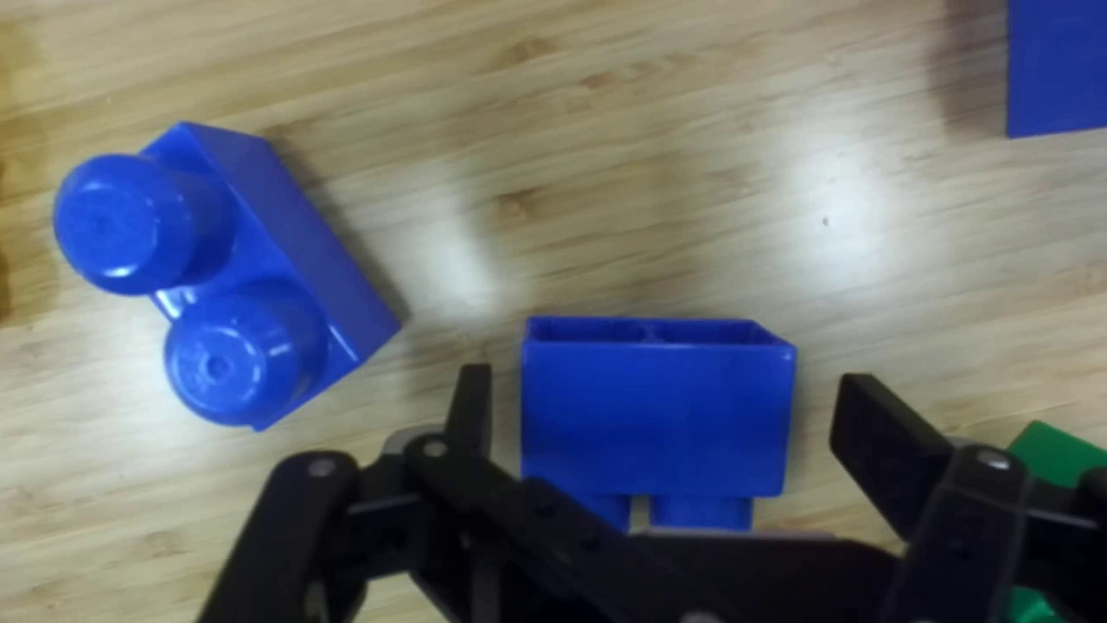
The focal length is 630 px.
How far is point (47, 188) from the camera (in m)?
0.171
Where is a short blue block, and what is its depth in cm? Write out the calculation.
Location: (659, 394)
Edges: (521, 421), (789, 426)
Span in the image = √((789 - 521)² + (426 - 421)²) = 268 px
Physical span ≈ 6.2 cm
Depth = focal length · physical span / span in the image = 630 · 6.2 / 268 = 14.6 cm
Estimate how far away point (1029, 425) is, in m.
0.181
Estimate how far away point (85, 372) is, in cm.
18.0
